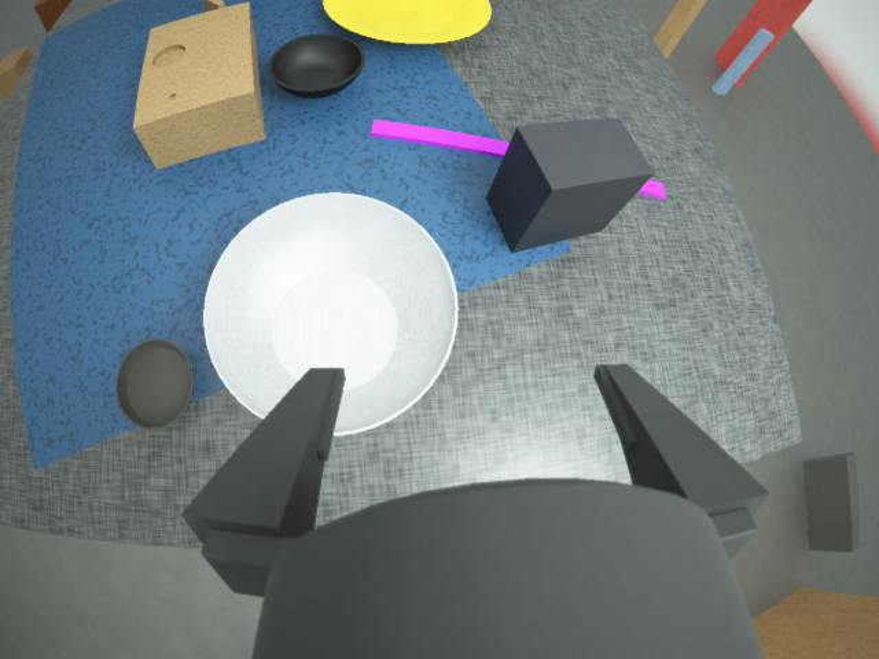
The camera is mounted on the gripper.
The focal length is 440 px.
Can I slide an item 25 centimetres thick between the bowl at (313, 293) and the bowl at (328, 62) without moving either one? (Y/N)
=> N
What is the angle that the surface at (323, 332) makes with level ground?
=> About 0°
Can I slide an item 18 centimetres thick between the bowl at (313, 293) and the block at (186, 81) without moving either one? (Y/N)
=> N
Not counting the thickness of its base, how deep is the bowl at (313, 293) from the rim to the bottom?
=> About 4 centimetres
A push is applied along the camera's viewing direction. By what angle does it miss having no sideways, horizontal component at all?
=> About 19°
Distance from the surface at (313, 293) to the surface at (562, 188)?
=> About 16 centimetres
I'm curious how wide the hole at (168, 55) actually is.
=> About 3 centimetres
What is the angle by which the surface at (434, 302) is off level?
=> About 58°
